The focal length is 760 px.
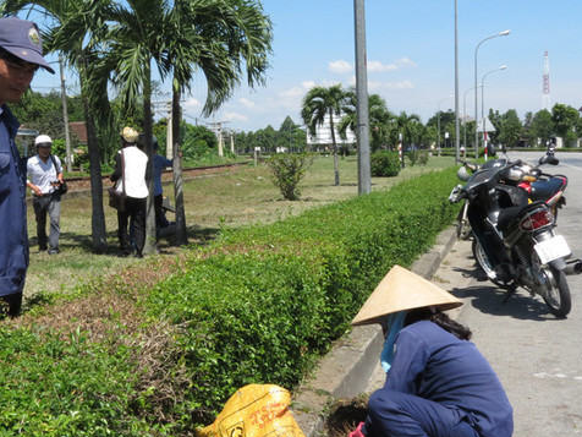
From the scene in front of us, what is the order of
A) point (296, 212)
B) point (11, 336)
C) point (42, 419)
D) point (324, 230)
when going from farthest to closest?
1. point (296, 212)
2. point (324, 230)
3. point (11, 336)
4. point (42, 419)

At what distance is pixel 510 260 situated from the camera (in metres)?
7.52

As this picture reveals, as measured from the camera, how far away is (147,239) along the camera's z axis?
11.0m

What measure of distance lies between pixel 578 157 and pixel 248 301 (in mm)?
58772

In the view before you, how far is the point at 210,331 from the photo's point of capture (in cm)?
324

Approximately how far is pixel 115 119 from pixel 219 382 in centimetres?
830

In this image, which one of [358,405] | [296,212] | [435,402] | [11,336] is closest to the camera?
[11,336]

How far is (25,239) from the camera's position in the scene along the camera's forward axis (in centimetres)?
309

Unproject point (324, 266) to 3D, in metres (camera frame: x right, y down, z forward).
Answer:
(0.22, 0.32, 5.04)

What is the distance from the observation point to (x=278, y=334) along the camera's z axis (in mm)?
3975

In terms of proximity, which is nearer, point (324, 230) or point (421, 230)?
point (324, 230)

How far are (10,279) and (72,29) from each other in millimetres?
8111

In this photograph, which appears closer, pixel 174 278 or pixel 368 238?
pixel 174 278

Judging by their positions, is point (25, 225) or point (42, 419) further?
point (25, 225)

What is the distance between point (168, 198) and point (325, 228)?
1678 centimetres

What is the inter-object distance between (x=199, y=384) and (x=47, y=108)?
6792 cm

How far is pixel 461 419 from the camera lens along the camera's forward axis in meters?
3.46

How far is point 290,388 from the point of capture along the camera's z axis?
436 centimetres

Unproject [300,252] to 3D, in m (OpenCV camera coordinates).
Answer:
(0.06, 0.23, 5.14)

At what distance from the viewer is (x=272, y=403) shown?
9.63ft

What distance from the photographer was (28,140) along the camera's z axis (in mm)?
41498

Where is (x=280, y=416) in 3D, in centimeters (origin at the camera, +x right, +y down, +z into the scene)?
(-4, 77, 293)

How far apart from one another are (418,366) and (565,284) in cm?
389
